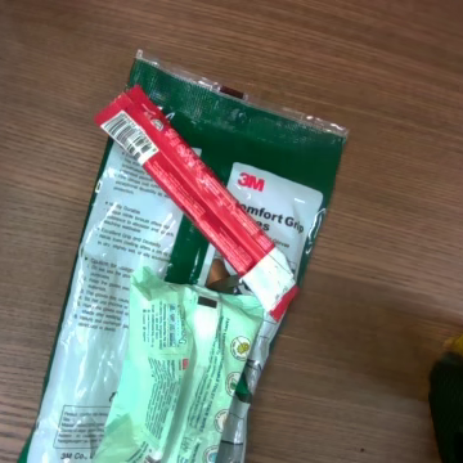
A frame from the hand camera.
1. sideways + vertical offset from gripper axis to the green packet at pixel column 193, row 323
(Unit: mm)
10 mm left and 68 mm down
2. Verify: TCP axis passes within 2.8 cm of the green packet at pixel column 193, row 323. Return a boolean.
false
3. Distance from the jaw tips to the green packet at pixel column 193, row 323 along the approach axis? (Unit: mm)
roughly 106 mm
